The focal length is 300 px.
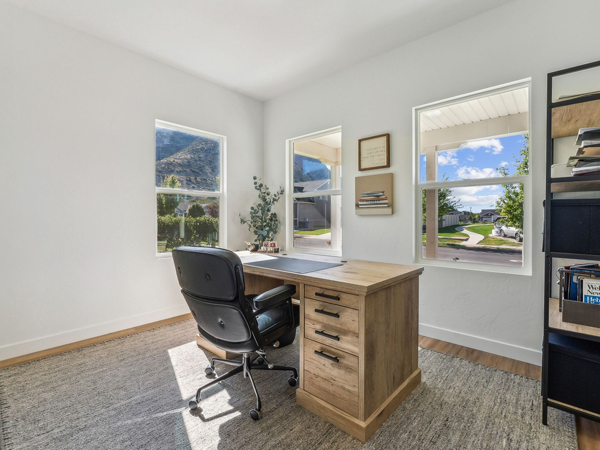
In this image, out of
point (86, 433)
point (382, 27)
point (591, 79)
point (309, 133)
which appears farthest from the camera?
point (309, 133)

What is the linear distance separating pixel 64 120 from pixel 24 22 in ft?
2.59

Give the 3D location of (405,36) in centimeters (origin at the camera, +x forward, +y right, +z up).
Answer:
(281, 99, 177)

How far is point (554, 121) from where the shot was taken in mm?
1752

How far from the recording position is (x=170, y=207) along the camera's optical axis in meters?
3.40

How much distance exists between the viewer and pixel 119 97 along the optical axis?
295 cm

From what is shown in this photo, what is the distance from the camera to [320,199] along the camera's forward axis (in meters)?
3.83

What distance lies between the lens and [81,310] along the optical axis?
2.72 metres

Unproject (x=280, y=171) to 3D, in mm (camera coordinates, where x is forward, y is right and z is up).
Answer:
(4161, -272, 749)

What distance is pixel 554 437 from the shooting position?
1.54 m

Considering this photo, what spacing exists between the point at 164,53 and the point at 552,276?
399 cm

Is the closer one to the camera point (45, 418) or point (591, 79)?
point (45, 418)

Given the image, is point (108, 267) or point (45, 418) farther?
point (108, 267)

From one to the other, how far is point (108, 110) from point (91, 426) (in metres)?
2.64

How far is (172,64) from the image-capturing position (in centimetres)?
328

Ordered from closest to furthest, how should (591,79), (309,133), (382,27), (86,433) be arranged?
(86,433) < (591,79) < (382,27) < (309,133)

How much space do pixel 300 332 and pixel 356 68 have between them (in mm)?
2874

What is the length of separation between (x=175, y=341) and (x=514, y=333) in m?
2.88

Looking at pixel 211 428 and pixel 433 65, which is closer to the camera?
pixel 211 428

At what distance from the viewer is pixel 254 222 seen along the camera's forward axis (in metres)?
4.05

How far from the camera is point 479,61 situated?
2528mm

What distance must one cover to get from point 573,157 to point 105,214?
3.54m

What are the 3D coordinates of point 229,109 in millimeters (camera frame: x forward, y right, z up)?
(3943, -930, 1532)
